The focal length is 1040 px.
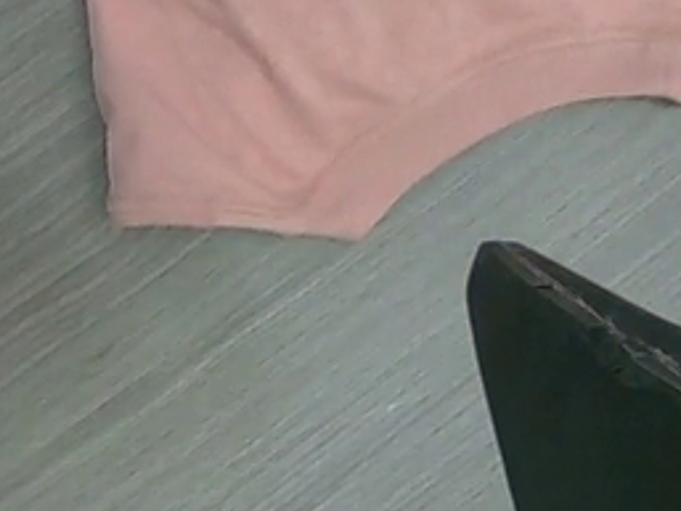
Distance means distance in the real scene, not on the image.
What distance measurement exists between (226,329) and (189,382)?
0.90 inches

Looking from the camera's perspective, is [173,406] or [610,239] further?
[610,239]

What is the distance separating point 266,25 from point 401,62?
0.051 meters

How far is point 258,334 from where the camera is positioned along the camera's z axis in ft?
1.244

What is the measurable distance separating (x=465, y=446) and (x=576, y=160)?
0.368 ft

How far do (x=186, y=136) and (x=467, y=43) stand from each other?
0.109 m

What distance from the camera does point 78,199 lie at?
0.370 metres

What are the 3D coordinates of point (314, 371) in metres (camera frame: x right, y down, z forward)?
(-0.010, 0.041, 0.382)

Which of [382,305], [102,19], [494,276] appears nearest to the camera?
[494,276]

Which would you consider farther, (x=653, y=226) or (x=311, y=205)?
(x=653, y=226)

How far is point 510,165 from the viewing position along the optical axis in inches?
15.59

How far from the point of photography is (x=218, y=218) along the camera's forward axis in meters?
0.348

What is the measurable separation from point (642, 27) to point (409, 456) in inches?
7.06

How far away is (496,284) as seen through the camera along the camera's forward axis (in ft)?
0.475

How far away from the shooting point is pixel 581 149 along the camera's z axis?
400 mm

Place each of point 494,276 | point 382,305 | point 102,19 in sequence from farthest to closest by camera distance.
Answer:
point 382,305, point 102,19, point 494,276

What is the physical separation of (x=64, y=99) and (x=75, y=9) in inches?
1.35

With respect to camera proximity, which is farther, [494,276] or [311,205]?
[311,205]

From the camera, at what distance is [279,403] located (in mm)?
380

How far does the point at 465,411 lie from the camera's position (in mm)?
391

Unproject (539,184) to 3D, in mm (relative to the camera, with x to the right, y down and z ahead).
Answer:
(72, -27, 397)

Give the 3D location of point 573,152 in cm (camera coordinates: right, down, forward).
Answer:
(8.5, -3.9, 40.0)

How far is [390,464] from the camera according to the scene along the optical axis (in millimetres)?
386
